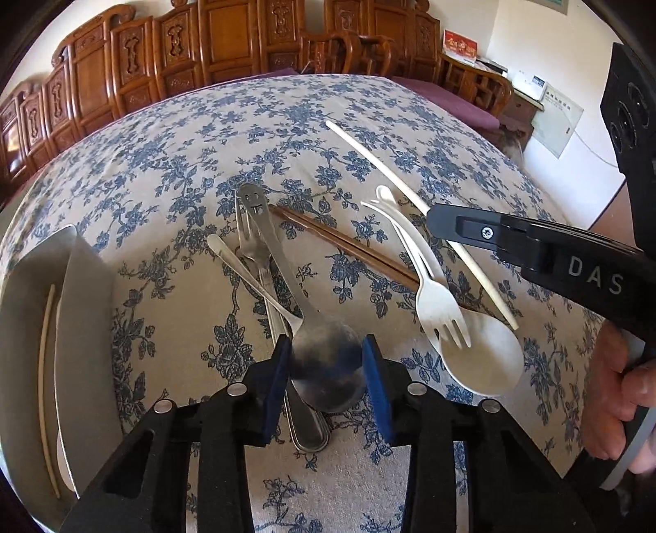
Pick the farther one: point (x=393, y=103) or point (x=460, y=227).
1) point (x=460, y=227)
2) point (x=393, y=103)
2) point (x=393, y=103)
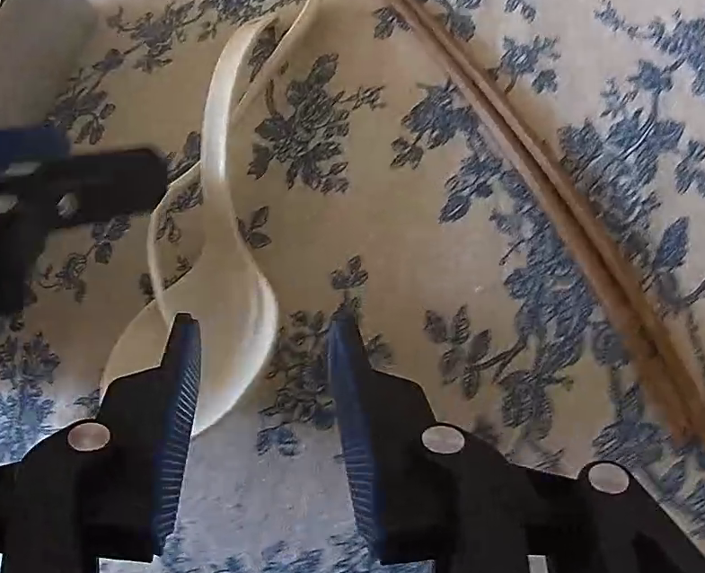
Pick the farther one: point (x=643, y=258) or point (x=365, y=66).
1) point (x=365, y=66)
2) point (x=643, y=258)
1) point (x=365, y=66)
